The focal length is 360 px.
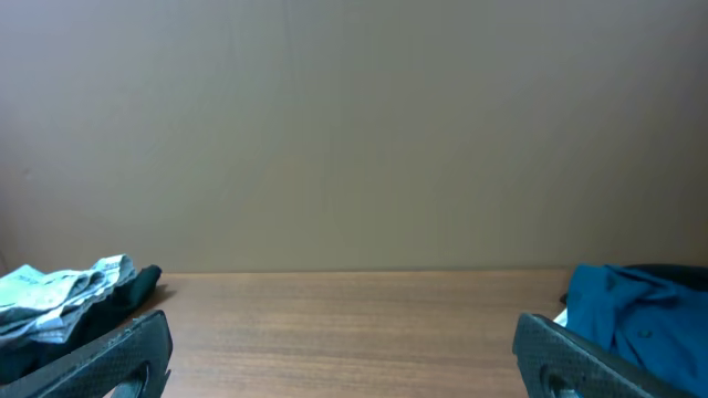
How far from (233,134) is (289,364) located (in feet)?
1.301

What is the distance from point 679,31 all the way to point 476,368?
50.4 cm

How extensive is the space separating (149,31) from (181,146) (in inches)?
7.89

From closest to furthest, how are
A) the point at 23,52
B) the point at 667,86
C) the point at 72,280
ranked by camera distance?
the point at 667,86 < the point at 72,280 < the point at 23,52

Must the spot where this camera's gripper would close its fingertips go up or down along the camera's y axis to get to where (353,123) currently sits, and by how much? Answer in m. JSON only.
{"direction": "up", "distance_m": 0.157}

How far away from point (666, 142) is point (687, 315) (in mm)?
258

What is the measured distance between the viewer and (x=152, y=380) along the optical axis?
0.085 meters

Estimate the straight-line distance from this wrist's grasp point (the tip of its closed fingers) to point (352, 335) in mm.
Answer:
425

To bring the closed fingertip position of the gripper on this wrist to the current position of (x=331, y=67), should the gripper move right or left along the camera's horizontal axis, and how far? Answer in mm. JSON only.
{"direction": "left", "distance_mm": 30}

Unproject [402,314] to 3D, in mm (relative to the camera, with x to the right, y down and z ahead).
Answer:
(75, 170, 523)

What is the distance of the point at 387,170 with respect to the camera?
0.605 metres

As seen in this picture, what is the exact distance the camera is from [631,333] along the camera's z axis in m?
0.381

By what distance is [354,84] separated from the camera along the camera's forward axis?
0.569 meters

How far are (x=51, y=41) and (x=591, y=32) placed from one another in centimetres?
89.6

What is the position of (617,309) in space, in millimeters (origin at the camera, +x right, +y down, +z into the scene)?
(306, 127, 407)

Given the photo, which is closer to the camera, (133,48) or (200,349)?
(200,349)

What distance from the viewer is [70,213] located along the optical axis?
30.48 inches

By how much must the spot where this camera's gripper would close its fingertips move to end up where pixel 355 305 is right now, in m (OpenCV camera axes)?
(0.008, 0.133, 0.465)

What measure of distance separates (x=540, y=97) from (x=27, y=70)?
92.0 centimetres

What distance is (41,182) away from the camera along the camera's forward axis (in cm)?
76.4

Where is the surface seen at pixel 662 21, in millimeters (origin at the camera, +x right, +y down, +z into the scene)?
(406, -230, 464)

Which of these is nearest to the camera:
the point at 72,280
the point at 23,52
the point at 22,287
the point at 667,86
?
the point at 667,86

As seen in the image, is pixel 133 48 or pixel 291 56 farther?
pixel 133 48

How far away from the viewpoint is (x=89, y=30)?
0.631 m

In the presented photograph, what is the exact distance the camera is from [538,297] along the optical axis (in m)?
0.522

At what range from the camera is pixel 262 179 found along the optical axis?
0.656 meters
